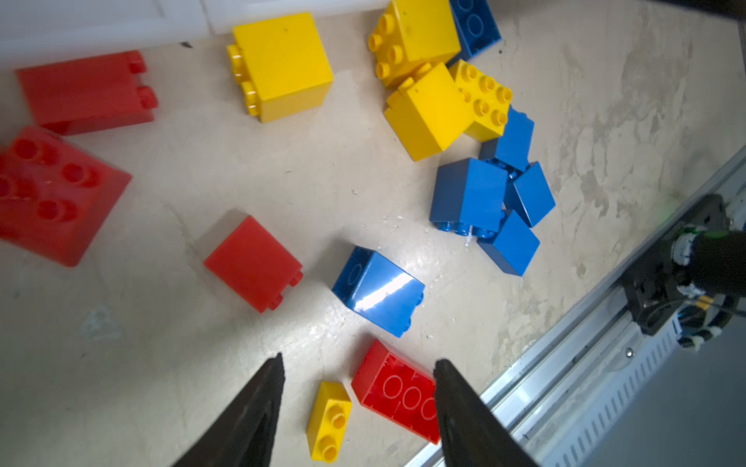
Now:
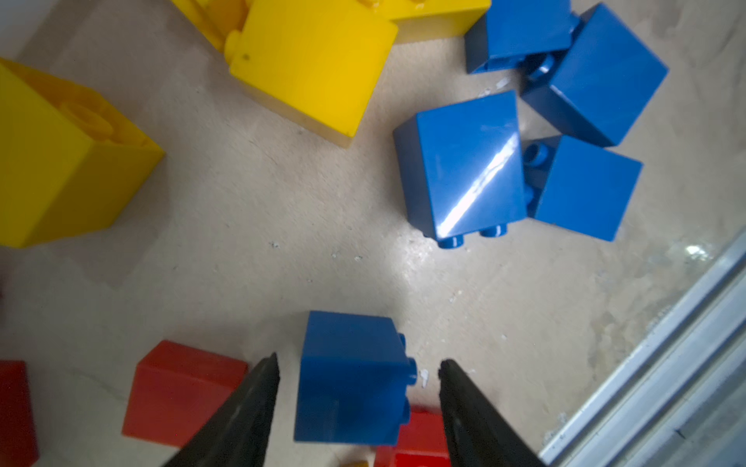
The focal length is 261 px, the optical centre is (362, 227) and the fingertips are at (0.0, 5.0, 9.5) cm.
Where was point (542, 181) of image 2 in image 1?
[500, 228]
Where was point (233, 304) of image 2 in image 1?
[311, 216]
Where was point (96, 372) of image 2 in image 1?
[184, 214]
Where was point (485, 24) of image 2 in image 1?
[496, 142]
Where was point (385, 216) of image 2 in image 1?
[419, 209]
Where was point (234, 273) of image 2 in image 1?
[323, 196]
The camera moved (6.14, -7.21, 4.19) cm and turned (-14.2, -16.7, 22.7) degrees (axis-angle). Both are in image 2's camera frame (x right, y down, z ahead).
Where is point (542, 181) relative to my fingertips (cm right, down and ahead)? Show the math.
Match in image 1: (500, 228)
Lens distortion: small
With the camera's turn undone = (500, 228) rotated by (14.2, 16.7, -22.7) degrees = (602, 65)
Disparity in y = 65 - 181 = -116 px
Pixels from centre = 65 - 227 = -162 px
Depth = (focal length × move down - pixels from centre × move ahead) / disparity = (261 × (-7.21) - (-162) × 4.19) / (-116) = (-1881.81 - (-678.78)) / (-116) = -1203.03 / (-116) = 10.4 cm
Right of the camera = (x - centre x) × depth / focal length = (542 - 362) × 10.4 / 261 = 7.2 cm
Down from the camera = (y - centre y) × depth / focal length = (181 - 227) × 10.4 / 261 = -1.8 cm
From the fingertips = (right, down, depth) - fingertips = (7.2, -1.8, 10.4) - (0.0, 5.0, 9.5) = (7.2, -6.8, 0.9) cm
Between the fingers? no
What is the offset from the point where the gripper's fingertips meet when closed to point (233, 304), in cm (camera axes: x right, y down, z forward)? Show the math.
Match in image 1: (311, 216)
Lens distortion: small
With the camera's turn undone = (311, 216) rotated by (14.2, 16.7, -22.7) degrees = (372, 157)
Disparity in y = 157 - 304 = -147 px
Pixels from centre = 157 - 227 = -70 px
Depth = (focal length × move down - pixels from centre × move ahead) / disparity = (261 × (-7.21) - (-70) × 4.19) / (-147) = (-1881.81 - (-293.3)) / (-147) = -1588.51 / (-147) = 10.8 cm
Right of the camera ≈ -5.4 cm
Down from the camera ≈ 3.0 cm
From the fingertips = (right, down, depth) - fingertips = (-5.4, 3.0, 10.8) - (0.0, 5.0, 9.5) = (-5.4, -2.0, 1.3) cm
Between the fingers? no
